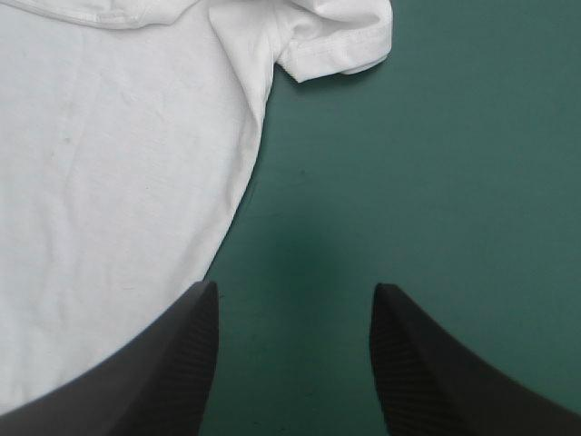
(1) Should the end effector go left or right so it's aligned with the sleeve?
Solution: Right.
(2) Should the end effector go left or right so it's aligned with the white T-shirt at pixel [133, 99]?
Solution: Left.
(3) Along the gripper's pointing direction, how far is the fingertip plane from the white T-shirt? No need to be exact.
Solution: Approximately 225 millimetres.
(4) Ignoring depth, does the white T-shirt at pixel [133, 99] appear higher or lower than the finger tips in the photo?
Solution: Higher.
